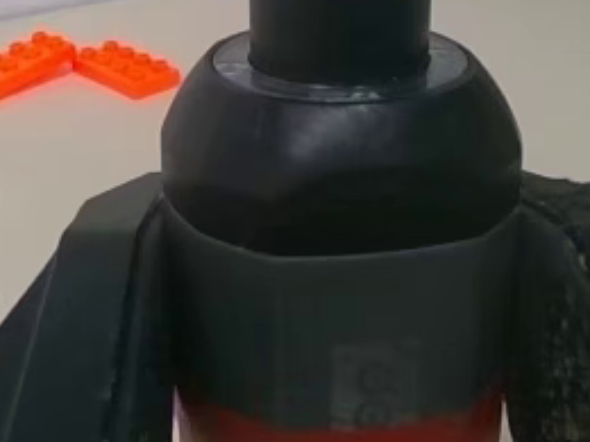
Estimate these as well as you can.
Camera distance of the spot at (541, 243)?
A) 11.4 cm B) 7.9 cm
B
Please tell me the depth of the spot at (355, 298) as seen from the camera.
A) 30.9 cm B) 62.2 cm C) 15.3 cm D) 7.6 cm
D
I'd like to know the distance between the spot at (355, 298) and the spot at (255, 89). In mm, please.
19 mm
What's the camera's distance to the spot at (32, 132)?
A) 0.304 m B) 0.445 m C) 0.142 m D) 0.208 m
B
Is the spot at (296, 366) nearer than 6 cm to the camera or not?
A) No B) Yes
A
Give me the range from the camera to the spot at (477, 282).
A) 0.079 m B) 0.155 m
A
